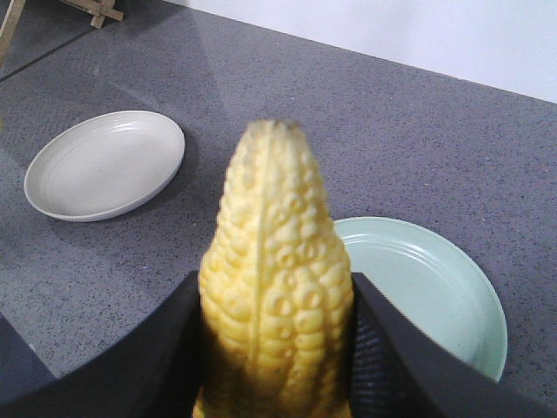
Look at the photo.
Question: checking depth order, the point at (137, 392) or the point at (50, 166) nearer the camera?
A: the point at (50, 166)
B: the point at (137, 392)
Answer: B: the point at (137, 392)

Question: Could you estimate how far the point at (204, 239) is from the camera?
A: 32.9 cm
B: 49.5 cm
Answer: B: 49.5 cm

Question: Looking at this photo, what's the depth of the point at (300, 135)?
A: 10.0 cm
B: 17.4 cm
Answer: A: 10.0 cm

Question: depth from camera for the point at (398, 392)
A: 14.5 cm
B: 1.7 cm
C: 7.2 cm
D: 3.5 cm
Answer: C: 7.2 cm

